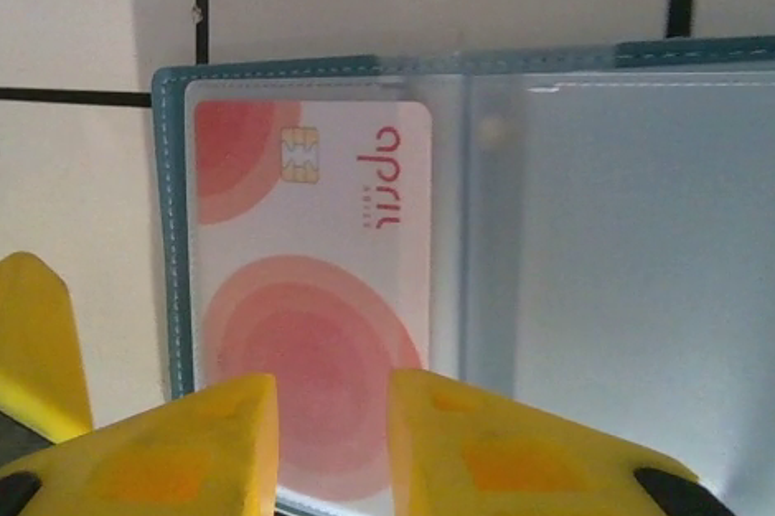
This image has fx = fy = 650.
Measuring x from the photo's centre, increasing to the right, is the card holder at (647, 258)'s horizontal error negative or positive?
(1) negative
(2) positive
2
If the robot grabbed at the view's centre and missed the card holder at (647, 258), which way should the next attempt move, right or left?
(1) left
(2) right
2
